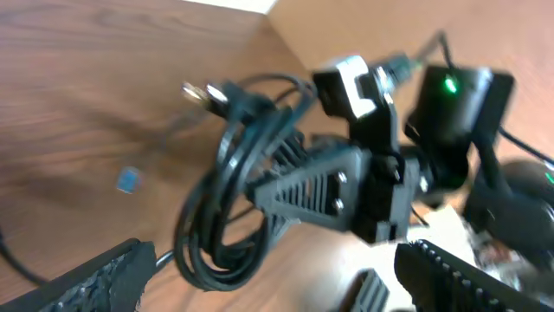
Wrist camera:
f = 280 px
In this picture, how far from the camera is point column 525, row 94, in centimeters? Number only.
64.1
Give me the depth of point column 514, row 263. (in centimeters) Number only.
21.0
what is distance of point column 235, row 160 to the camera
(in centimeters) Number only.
14.8
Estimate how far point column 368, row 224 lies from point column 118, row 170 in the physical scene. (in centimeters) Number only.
32.9
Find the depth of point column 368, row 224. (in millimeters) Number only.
199
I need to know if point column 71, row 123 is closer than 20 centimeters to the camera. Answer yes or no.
no
